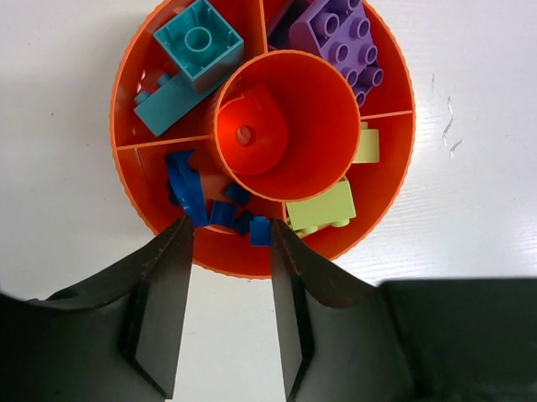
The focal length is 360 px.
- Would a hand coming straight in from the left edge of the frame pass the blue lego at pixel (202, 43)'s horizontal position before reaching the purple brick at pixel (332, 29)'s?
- yes
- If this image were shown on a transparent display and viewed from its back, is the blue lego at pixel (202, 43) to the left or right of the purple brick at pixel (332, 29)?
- right
